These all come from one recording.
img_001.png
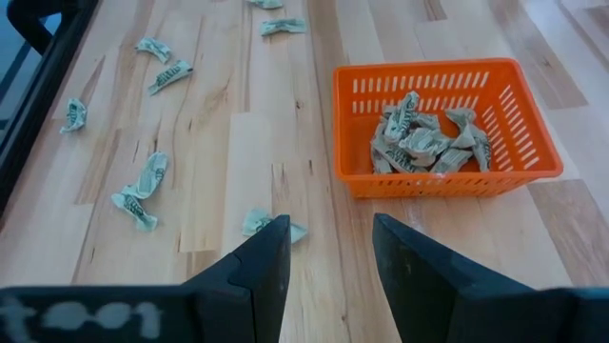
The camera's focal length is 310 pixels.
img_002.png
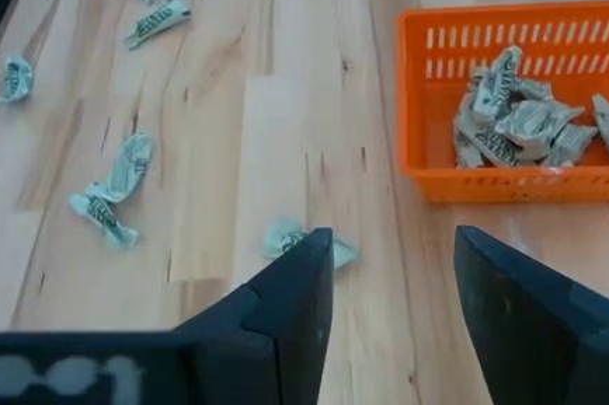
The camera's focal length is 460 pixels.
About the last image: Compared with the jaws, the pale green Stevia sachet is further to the left in the image.
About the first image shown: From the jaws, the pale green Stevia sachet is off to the left as seen in the photo.
